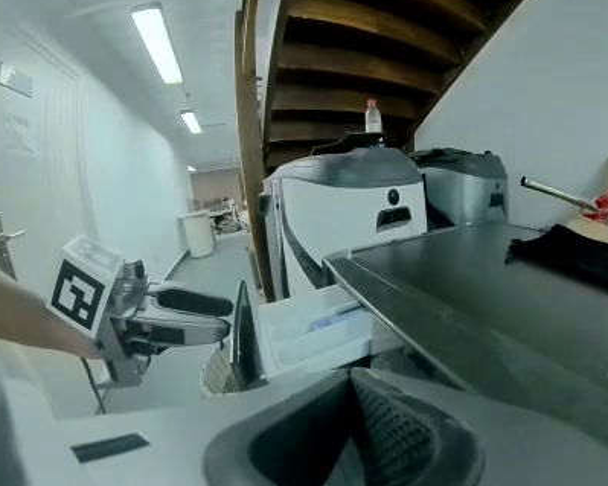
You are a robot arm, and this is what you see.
Is it the case that the point at (419, 363) is closer to the camera than the drawer at (313, 319)? Yes
Hey, which is nearer the camera, the point at (267, 180) or the point at (511, 367)? The point at (511, 367)
What depth would a depth sensor at the camera report for the point at (503, 142)? 101.1 centimeters
How far away from the viewer does the point at (287, 93) sit? 127.9 centimeters
